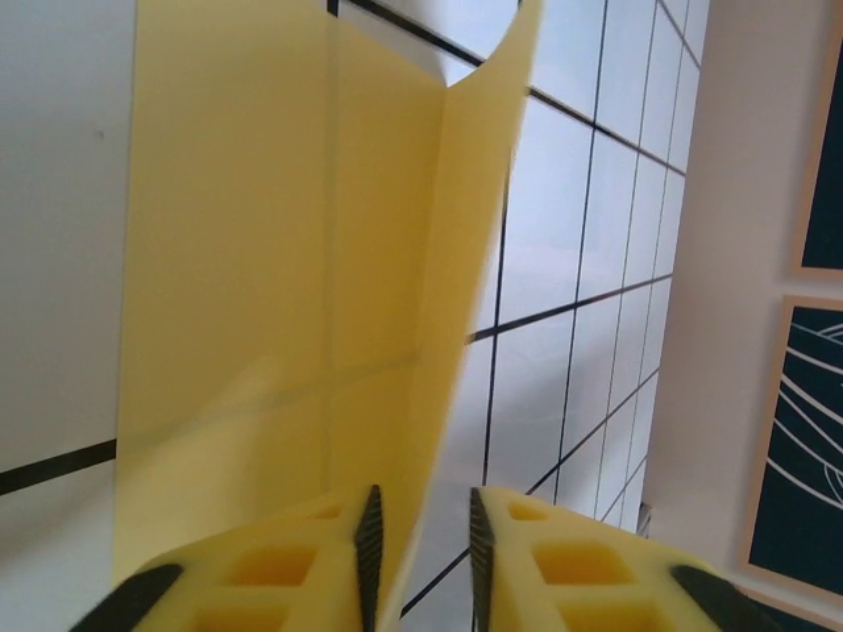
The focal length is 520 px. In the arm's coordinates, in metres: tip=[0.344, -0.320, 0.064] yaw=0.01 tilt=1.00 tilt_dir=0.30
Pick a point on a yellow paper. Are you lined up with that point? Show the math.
Yellow paper: pixel (314, 194)
Spot straight below the gripper: (240, 436)
Offset right in the picture ≈ 0.026 m
Offset up in the picture ≈ 0.056 m
Picture right, in the arm's axes = (cos(yaw), sin(yaw)) = (cos(0.01), sin(0.01)) = (1.000, 0.010)
Picture up, in the arm's axes = (-sin(yaw), cos(yaw)) = (-0.010, 1.000)
Move = offset right × picture right + offset up × picture up = 0.026 × (1.000, 0.010) + 0.056 × (-0.010, 1.000) = (0.025, 0.056) m
Goal = tip + move = (0.344, -0.320) + (0.025, 0.056) = (0.369, -0.264) m
Length of the move = √(0.025² + 0.056²) = 0.061 m
Lined up (within 0.02 m)? 0.061 ≥ 0.02, so no
